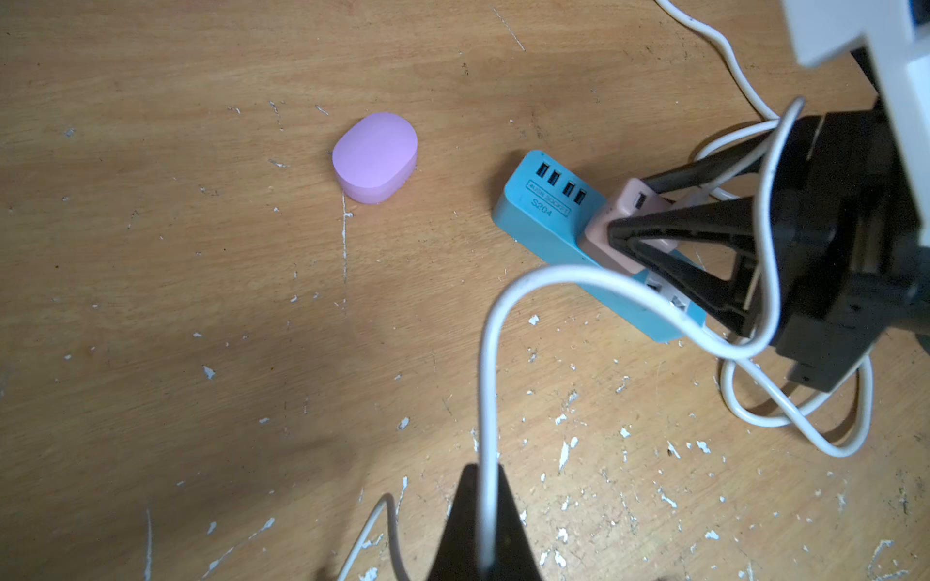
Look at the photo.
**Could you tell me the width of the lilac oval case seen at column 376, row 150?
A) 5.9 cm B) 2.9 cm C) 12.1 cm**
A) 5.9 cm

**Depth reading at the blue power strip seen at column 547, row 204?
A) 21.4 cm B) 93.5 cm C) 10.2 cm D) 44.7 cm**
A) 21.4 cm

